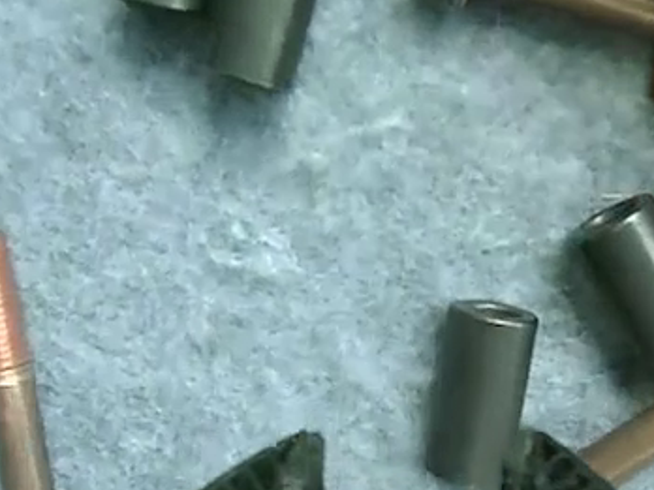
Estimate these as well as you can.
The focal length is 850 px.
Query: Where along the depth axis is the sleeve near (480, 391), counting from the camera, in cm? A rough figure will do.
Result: Somewhere near 16 centimeters.
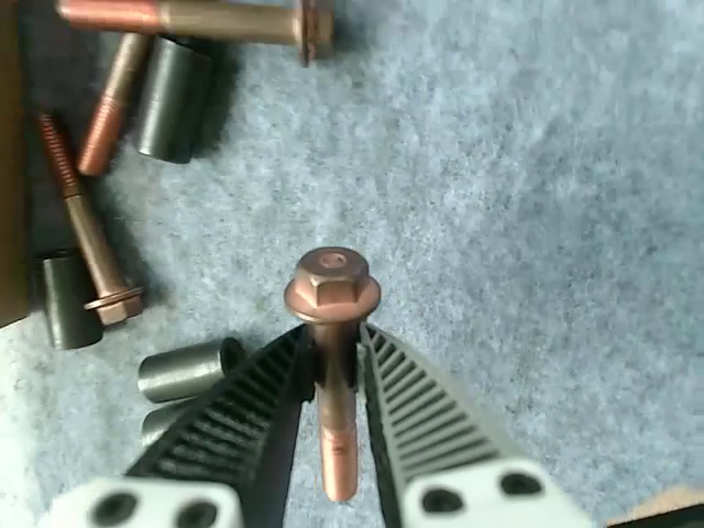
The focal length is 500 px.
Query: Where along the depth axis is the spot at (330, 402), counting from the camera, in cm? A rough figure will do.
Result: Somewhere near 13 centimeters.
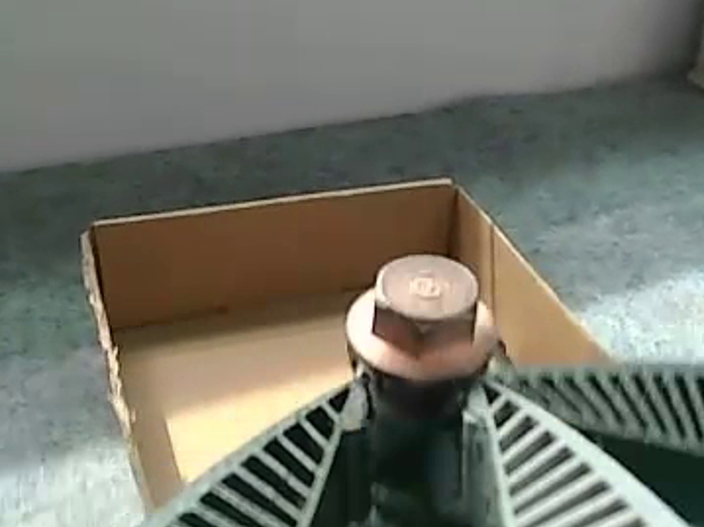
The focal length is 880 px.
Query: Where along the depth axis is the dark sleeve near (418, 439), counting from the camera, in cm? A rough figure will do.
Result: Somewhere near 13 centimeters.
